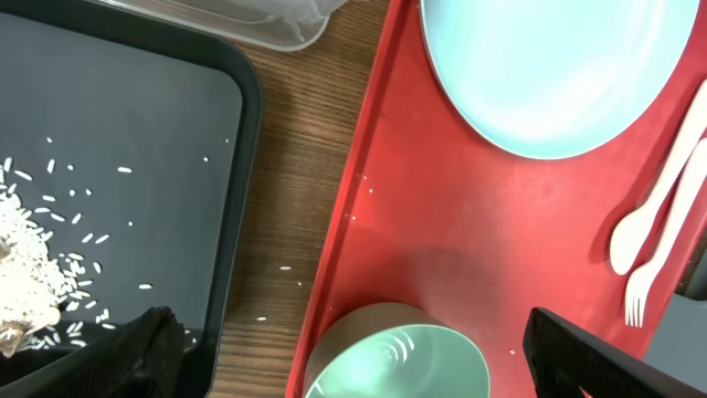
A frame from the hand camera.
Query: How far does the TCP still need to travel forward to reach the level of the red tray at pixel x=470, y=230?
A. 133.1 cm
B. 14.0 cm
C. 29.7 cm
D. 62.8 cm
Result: B
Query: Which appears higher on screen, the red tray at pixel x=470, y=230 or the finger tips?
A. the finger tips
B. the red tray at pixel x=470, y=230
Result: B
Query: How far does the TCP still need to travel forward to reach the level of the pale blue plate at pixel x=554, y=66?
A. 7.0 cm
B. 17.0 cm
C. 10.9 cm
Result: B
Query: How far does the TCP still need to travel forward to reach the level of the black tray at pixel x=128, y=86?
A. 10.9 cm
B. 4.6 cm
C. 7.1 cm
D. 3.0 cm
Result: A
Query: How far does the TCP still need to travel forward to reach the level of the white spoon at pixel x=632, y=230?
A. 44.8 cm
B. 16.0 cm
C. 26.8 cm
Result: B
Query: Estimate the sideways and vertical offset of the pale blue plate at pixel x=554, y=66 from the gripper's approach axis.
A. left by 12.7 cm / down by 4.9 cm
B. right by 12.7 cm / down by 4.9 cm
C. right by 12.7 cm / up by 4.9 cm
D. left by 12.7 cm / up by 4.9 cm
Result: C
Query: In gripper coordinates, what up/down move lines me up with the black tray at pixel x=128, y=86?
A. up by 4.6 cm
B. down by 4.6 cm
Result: A
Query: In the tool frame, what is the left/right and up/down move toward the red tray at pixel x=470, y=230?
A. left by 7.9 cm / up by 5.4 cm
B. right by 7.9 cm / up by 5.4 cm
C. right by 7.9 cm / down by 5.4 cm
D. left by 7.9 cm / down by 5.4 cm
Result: C
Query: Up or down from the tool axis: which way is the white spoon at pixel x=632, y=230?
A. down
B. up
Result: A
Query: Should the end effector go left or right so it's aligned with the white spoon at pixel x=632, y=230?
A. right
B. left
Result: A
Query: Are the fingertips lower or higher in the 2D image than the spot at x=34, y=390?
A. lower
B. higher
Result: B
